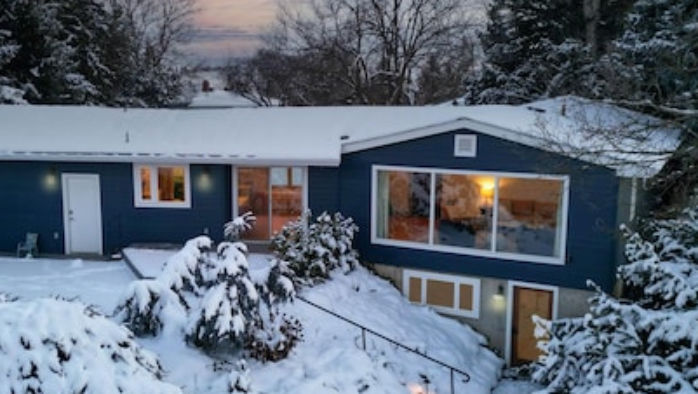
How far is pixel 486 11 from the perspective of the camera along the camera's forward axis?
88.9 feet

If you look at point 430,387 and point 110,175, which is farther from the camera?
point 110,175

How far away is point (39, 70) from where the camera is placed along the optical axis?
2517 cm

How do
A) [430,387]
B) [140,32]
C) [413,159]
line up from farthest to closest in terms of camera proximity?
[140,32], [413,159], [430,387]

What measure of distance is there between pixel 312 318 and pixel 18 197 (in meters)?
7.61

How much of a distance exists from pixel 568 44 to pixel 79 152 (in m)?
16.3

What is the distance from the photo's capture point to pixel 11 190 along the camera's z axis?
1460 centimetres

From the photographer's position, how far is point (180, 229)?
48.5ft

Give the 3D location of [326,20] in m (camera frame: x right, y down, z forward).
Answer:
(-0.98, -7.35, 28.35)

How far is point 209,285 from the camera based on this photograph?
999cm

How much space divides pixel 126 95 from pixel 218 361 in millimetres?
24892

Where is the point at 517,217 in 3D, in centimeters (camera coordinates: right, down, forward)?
(332, 40, 1378)

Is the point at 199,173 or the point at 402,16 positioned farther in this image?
the point at 402,16

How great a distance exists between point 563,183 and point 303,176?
528 cm

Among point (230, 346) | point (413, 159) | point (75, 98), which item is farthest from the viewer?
point (75, 98)

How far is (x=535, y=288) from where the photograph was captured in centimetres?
1390

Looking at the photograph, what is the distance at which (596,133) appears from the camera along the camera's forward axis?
31.1ft

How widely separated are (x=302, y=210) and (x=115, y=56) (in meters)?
19.6

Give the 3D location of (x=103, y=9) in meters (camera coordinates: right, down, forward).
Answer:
(-11.08, -8.46, 29.82)

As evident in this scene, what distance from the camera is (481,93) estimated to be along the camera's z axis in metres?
26.6

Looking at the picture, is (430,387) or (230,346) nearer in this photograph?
(230,346)

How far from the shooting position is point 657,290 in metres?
11.1

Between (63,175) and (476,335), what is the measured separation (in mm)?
9583
